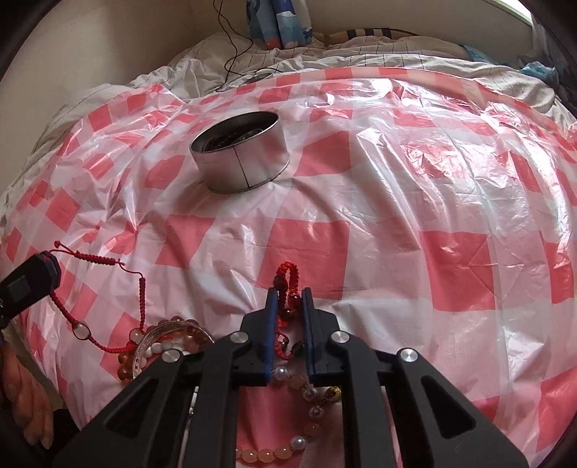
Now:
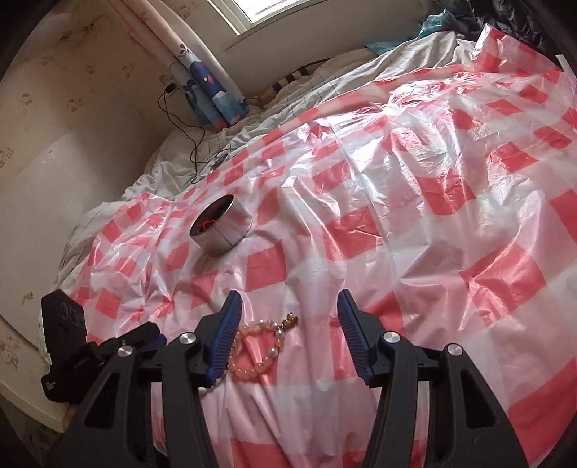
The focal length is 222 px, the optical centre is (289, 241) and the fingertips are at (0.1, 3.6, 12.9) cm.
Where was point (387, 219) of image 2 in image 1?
[506, 273]
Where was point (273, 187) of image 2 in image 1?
[340, 130]
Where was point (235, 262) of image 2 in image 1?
[248, 219]
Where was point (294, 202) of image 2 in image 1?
[379, 170]
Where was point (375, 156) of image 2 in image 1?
[490, 168]
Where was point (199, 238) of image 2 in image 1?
[204, 158]
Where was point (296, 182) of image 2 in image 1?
[381, 141]
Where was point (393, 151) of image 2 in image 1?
[513, 176]
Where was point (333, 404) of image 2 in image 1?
out of view
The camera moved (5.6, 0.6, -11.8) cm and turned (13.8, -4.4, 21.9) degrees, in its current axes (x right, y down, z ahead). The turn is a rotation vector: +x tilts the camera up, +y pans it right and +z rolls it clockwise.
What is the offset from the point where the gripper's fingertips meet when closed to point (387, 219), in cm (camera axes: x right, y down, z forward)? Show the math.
Same point in image 1: (506, 273)
Lens distortion: too large to triangulate
Estimated depth: about 19.6 cm
Right of the camera: about 9.3 cm
Down from the camera: about -2.1 cm
From the fingertips = (right, down, depth) - fingertips = (9.3, -2.1, 19.6) - (0.1, 3.6, 12.9) = (9.2, -5.7, 6.7) cm
Between the fingers? no
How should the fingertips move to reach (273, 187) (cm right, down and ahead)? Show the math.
Same point in image 1: (340, 130)
Lens distortion: significant, but it mostly cancels in the depth
Corrected for the turn = (340, 130) rotated by (-13.8, 4.4, -21.9) degrees = (320, 176)
Parallax in x = 320 - 273 = 47 px
Pixels from centre = 320 - 289 = 31 px
Depth = (focal length * move right - pixels from centre * move ahead) / parallax = (222 * 5.6 - 31 * (-11.8)) / 47 = (1243.2 - (-365.8)) / 47 = 1609 / 47 = 34.2 cm
Right of the camera: about -2.6 cm
Down from the camera: about -8.5 cm
From the fingertips = (right, down, depth) - fingertips = (-2.6, -8.5, 34.2) - (0.1, 3.6, 12.9) = (-2.7, -12.1, 21.3) cm
Between the fingers? no
